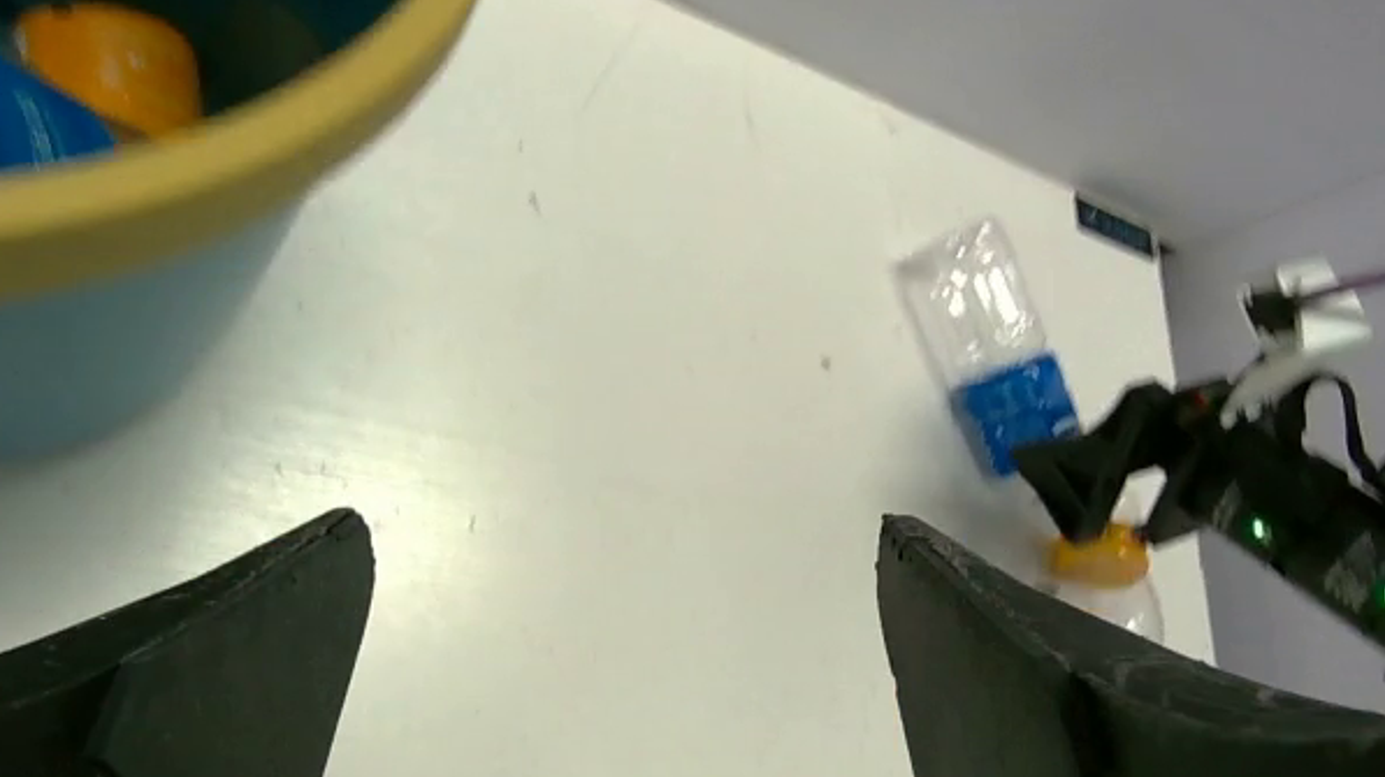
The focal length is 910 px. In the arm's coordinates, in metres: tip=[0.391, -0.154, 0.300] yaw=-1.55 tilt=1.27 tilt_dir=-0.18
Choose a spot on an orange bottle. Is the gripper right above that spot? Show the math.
Orange bottle: pixel (114, 66)
Where the gripper would land: (283, 657)
Gap right in the image ≈ -0.099 m
Gap up in the image ≈ 0.195 m
Image right, in the arm's axes = (cos(yaw), sin(yaw)) = (cos(-1.55), sin(-1.55)) = (0.021, -1.000)
Image up, in the arm's axes = (-sin(yaw), cos(yaw)) = (1.000, 0.021)
Move = gap right × image right + gap up × image up = -0.099 × (0.021, -1.000) + 0.195 × (1.000, 0.021) = (0.193, 0.103) m
New position = tip + move = (0.391, -0.154) + (0.193, 0.103) = (0.584, -0.051) m
Distance to move = √(0.193² + 0.103²) = 0.219 m
Lined up (within 0.02 m)? 0.219 ≥ 0.02, so no
